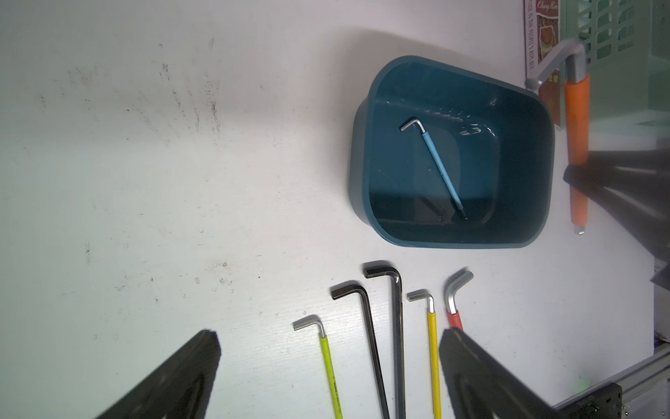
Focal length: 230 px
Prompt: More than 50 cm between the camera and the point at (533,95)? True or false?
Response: False.

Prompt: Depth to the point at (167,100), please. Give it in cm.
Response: That's 21.3 cm.

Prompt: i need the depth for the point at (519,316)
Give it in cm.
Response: I'd say 36.3 cm.

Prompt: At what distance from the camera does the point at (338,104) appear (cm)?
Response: 26.3 cm or so.

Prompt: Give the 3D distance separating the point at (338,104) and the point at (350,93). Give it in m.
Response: Roughly 0.019 m in a straight line.

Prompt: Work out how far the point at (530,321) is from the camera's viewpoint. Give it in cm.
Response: It's roughly 37.1 cm from the lens.

